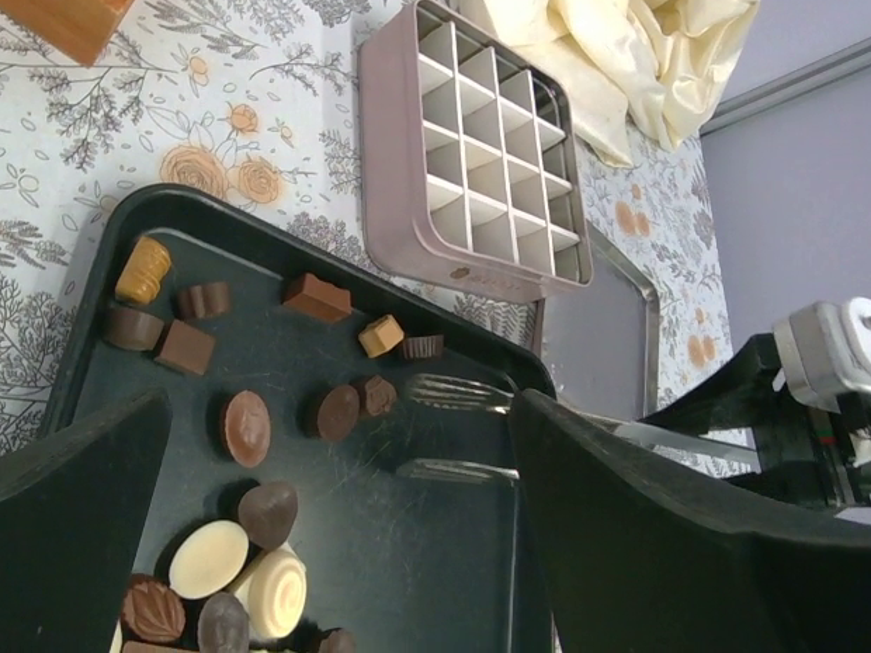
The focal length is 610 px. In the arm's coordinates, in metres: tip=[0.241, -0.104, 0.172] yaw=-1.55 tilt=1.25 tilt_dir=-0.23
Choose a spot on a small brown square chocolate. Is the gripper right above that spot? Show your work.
Small brown square chocolate: at (186, 351)
Spot straight below the gripper: (124, 447)
Gap right in the picture ≈ 0.018 m
Gap up in the picture ≈ 0.044 m
Picture right, in the arm's axes = (cos(yaw), sin(yaw)) = (cos(-1.55), sin(-1.55)) = (0.021, -1.000)
Picture up, in the arm's axes = (-sin(yaw), cos(yaw)) = (1.000, 0.021)
Move = gap right × picture right + gap up × picture up = 0.018 × (0.021, -1.000) + 0.044 × (1.000, 0.021) = (0.044, -0.017) m
New position = tip + move = (0.241, -0.104) + (0.044, -0.017) = (0.285, -0.121) m
Distance to move = √(0.044² + (-0.017)²) = 0.047 m
Lined up (within 0.02 m)? 0.047 ≥ 0.02, so no
